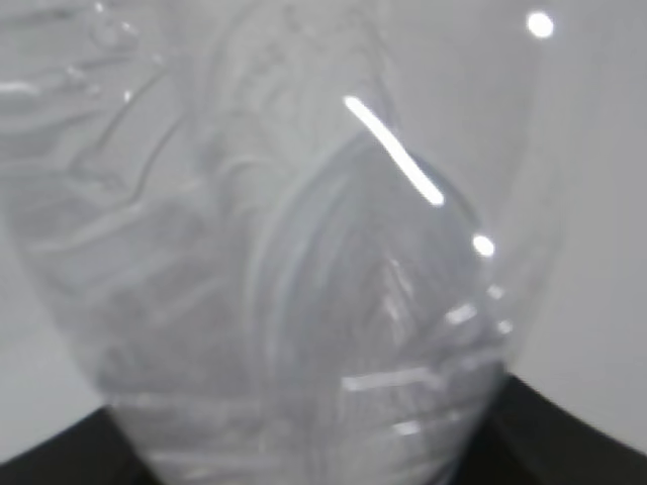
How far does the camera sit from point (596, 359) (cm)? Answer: ~28.5 cm.
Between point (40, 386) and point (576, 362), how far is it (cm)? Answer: ~32.4 cm.
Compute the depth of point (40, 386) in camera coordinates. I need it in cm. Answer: ~31.4 cm.
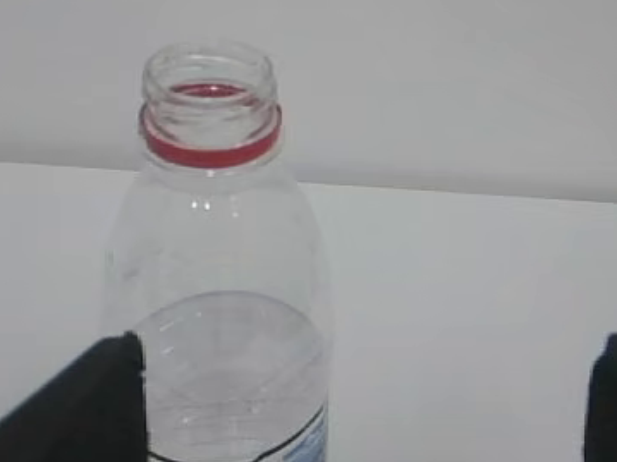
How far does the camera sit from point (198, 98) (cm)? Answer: ~18.6 cm.
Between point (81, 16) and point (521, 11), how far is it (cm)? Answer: ~24.3 cm.
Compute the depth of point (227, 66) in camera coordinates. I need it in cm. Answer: ~19.9 cm.
